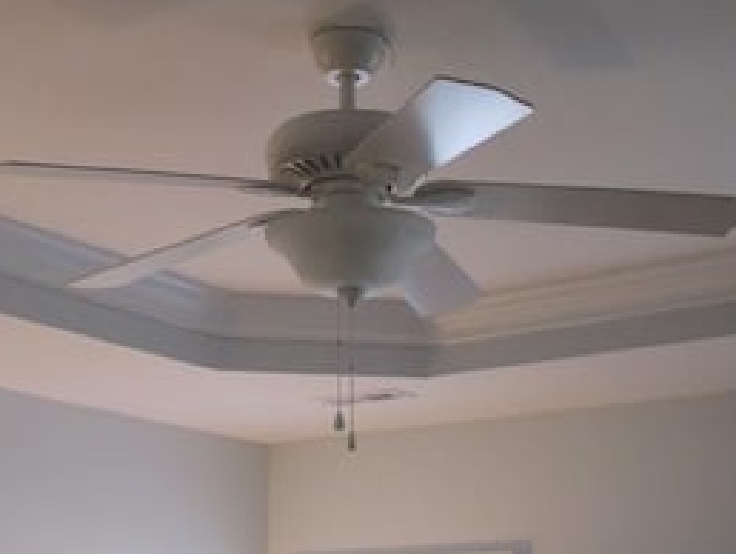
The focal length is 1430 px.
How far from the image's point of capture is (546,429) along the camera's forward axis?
474 cm

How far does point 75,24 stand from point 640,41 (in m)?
0.99

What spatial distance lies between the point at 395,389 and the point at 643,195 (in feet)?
7.45

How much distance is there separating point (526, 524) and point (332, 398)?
2.49 feet

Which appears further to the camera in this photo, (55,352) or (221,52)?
(55,352)

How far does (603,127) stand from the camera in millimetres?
2913

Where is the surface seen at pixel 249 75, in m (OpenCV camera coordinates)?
(-0.22, -0.38, 2.66)

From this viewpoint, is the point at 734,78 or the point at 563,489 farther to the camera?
the point at 563,489

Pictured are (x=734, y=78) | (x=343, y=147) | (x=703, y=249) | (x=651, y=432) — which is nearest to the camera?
(x=343, y=147)

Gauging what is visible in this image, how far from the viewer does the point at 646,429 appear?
14.9 feet

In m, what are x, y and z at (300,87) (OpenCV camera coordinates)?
(-0.13, -0.36, 2.71)

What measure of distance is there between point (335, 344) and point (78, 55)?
1.85m

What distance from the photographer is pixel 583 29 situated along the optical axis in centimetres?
249

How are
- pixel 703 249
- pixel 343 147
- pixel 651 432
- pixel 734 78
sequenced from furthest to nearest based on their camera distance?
pixel 651 432, pixel 703 249, pixel 734 78, pixel 343 147

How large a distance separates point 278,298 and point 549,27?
185 cm

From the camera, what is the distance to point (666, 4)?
2.40m

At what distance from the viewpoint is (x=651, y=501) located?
449 centimetres

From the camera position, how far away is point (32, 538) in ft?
14.2

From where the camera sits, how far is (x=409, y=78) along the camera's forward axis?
267cm

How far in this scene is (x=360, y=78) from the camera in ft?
8.20

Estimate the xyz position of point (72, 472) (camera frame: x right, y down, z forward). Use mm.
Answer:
(-930, 613, 4498)

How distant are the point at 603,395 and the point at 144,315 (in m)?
1.48

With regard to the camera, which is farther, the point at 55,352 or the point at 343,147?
the point at 55,352
